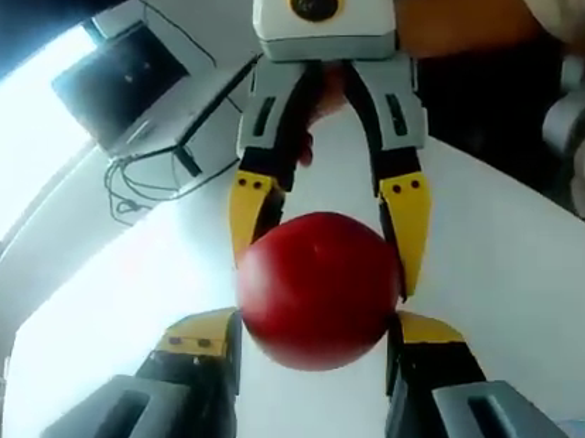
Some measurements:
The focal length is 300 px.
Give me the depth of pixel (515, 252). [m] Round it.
0.20
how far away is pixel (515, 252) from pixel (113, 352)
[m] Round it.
0.51
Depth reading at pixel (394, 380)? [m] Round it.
0.08
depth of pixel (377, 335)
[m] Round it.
0.10
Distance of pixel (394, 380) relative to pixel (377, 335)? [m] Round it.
0.02
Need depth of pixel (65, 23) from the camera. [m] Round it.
0.38
